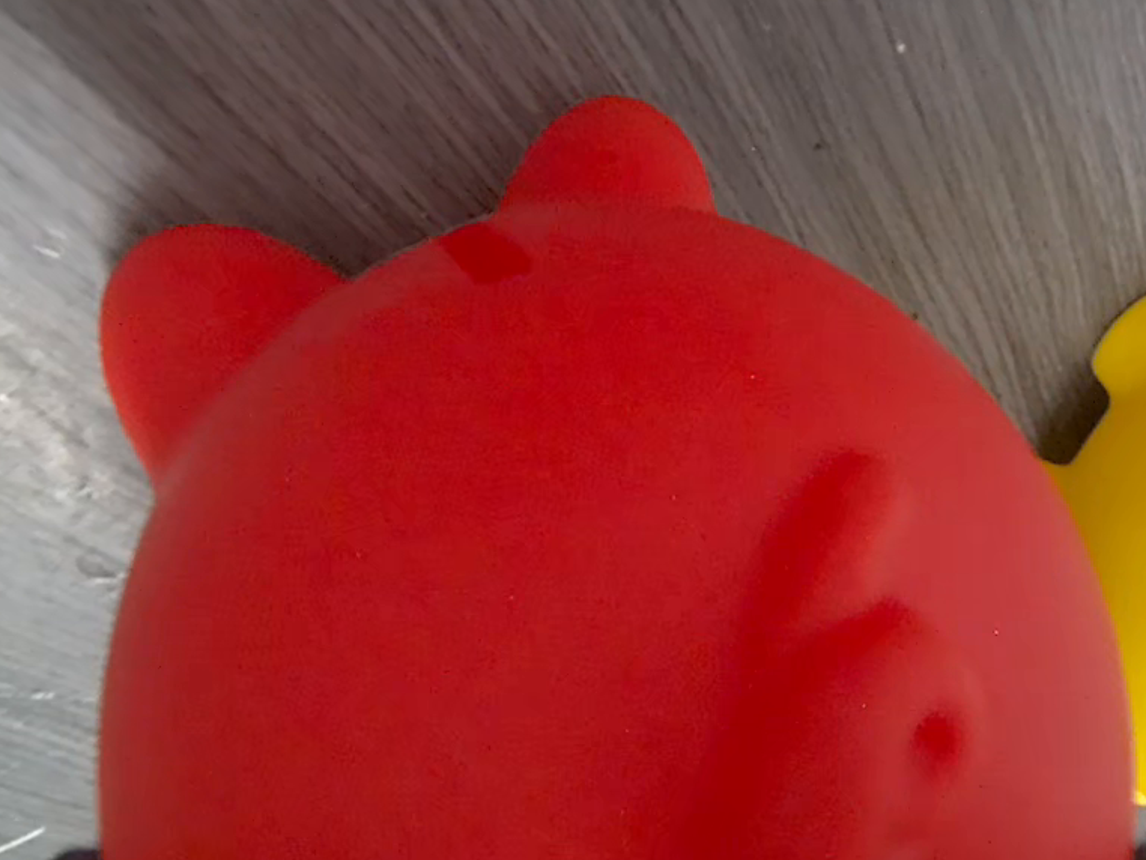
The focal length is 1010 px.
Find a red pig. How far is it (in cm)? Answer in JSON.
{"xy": [618, 760], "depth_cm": 7.1}
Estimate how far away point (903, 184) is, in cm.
18.3
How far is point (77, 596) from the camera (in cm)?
15.4
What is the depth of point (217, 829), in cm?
7.4
